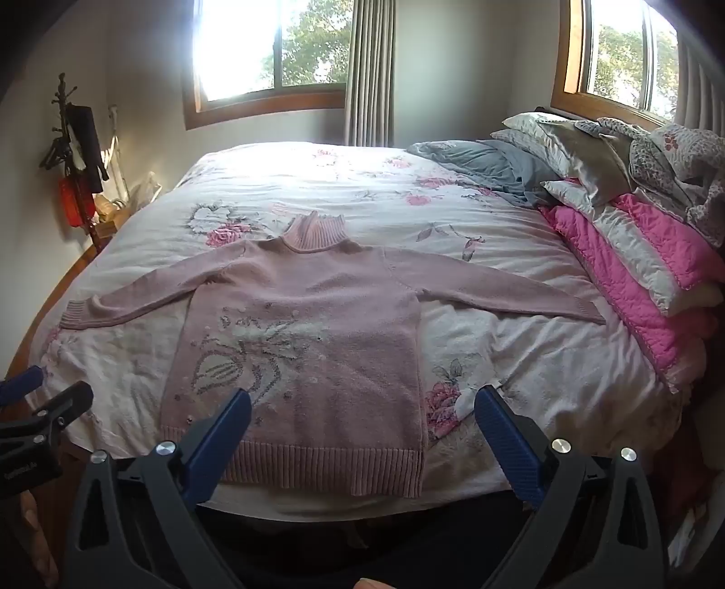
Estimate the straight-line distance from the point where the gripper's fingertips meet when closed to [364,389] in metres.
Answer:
0.297

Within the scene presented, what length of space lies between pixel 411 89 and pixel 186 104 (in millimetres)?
1855

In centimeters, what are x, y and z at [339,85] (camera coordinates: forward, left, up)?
(165.5, 18.3, 175.1)

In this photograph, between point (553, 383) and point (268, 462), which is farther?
point (553, 383)

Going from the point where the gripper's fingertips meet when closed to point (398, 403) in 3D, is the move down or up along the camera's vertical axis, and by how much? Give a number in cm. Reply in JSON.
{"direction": "down", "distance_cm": 10.5}

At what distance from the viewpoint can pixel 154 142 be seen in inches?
65.51

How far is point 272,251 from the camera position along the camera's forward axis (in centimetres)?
62.8

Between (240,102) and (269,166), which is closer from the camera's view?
(269,166)

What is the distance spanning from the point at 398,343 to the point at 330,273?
228 mm

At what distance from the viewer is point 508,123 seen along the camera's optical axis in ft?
3.463

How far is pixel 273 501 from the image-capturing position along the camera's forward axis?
0.341 metres

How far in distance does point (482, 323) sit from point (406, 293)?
15.9cm

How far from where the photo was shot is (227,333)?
1.479 ft

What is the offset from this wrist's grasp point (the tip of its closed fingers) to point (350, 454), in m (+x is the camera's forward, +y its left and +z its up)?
(0.232, 0.020, -0.173)

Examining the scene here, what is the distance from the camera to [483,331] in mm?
482

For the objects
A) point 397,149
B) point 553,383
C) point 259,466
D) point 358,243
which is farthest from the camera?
point 397,149

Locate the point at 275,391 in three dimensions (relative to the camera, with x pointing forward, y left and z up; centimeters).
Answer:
(40.4, 13.5, -12.7)

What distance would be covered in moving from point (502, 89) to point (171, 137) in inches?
112.79

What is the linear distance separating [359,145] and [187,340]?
1.918m

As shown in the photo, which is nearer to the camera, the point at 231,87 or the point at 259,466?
the point at 259,466

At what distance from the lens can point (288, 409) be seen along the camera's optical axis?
0.390 meters

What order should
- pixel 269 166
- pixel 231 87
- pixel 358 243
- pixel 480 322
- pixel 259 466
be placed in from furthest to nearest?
pixel 231 87 → pixel 269 166 → pixel 358 243 → pixel 480 322 → pixel 259 466

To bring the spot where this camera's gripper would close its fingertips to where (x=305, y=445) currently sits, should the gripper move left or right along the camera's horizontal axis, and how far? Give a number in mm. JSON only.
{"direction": "left", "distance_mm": 85}

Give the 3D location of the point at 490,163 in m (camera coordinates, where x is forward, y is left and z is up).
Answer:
(1.037, -0.577, 0.660)

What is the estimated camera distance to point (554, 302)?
53.9 cm

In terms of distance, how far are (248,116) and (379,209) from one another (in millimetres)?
1855

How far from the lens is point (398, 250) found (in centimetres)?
65.0
